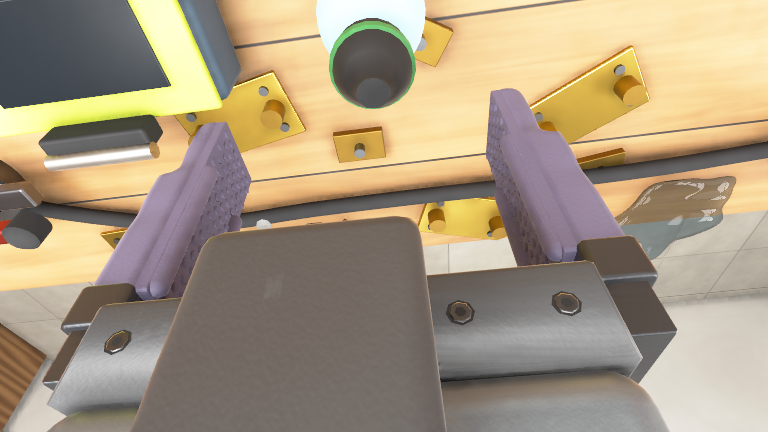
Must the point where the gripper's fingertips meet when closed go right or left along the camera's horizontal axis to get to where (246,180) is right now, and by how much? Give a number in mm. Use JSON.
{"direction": "left", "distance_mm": 46}

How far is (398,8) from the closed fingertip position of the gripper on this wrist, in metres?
0.069

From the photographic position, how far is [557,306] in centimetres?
6.8

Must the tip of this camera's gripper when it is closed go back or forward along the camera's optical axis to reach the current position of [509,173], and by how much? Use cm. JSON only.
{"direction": "back", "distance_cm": 3.0}

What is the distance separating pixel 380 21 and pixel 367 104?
0.036 meters

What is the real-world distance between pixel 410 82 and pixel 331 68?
33 mm

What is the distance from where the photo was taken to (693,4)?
0.305 metres

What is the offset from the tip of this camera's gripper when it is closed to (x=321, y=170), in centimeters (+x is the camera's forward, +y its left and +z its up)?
(24.5, 5.3, 1.5)

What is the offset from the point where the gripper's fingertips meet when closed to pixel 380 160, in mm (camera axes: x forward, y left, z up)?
(239, -5, 24)

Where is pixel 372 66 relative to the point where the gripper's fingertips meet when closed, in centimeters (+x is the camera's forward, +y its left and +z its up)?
(-0.6, -0.4, 2.5)

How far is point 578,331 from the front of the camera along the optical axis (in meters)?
0.064

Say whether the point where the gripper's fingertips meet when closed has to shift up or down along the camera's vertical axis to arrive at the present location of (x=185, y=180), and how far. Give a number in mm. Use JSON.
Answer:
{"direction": "down", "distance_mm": 19}

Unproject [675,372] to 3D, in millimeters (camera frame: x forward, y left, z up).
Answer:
(1710, -1226, -658)

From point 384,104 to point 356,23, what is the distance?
0.033 metres

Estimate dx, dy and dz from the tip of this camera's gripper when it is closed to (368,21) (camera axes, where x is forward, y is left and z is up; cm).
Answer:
(-0.1, -0.3, 4.4)

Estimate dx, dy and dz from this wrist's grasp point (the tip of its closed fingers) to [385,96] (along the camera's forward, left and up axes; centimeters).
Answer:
(-0.5, -0.9, 1.4)

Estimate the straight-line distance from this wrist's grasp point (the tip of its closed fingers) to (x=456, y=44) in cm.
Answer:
20.6

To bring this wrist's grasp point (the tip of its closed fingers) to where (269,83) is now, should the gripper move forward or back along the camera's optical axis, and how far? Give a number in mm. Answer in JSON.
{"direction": "forward", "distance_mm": 176}

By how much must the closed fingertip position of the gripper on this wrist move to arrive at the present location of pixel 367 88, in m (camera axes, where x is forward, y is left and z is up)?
(-0.008, -0.002, 0.017)

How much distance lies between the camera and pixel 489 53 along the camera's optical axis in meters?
0.325
